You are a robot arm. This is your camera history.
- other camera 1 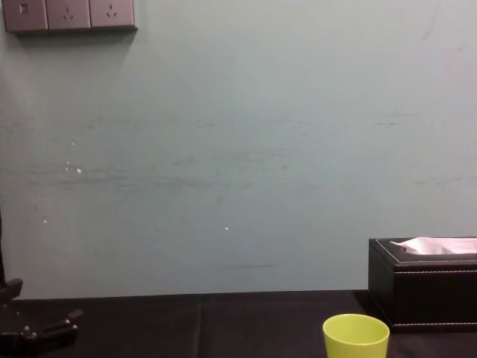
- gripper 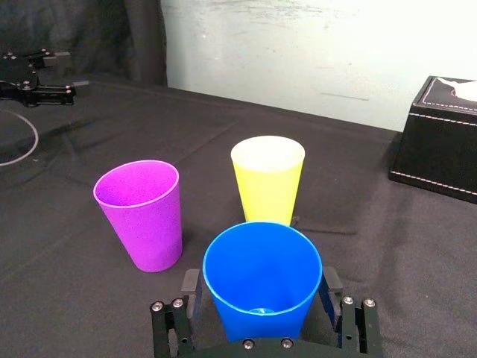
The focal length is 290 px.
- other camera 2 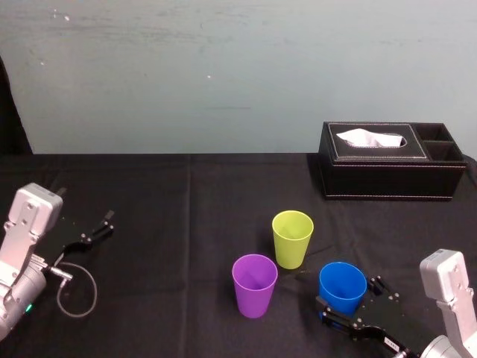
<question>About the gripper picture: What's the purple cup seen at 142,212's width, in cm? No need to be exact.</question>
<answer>I'd put it at 6cm.</answer>
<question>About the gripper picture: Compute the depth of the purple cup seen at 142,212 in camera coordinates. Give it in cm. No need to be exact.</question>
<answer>Around 20cm.</answer>
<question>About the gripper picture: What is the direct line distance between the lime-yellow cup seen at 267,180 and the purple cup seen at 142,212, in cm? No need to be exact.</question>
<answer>~10cm</answer>
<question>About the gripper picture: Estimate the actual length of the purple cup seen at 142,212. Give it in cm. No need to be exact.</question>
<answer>9cm.</answer>
